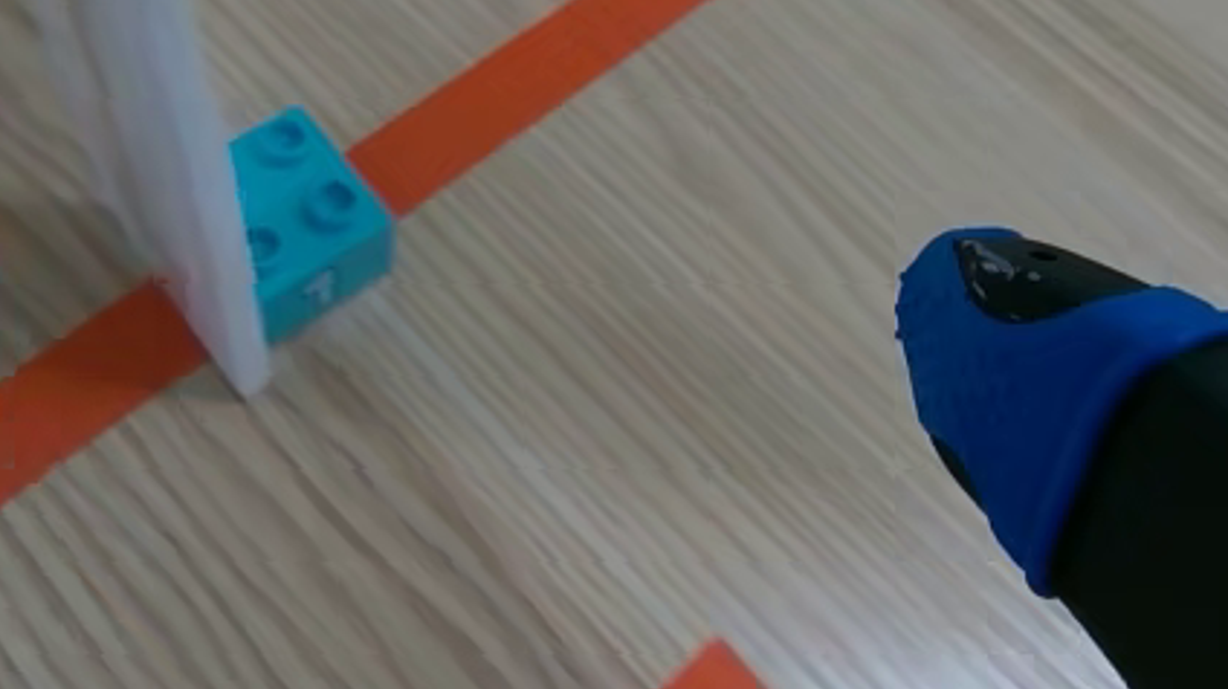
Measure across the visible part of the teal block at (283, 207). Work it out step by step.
True size ≈ 3.5 cm
Edge pixels: (237, 137), (343, 299)
Size in the image = √((343 − 237)² + (299 − 137)²) = 194 px
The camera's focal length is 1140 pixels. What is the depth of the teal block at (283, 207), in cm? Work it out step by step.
Distance from the camera = focal length × true size ÷ size in the image = 1140 × 3.5 ÷ 194 = 20.6 cm
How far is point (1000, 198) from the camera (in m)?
0.238
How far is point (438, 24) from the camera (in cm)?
24.6
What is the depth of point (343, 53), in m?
0.240
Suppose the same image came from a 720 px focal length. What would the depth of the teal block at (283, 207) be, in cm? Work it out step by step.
Distance from the camera = focal length × true size ÷ size in the image = 720 × 3.5 ÷ 194 = 13.0 cm
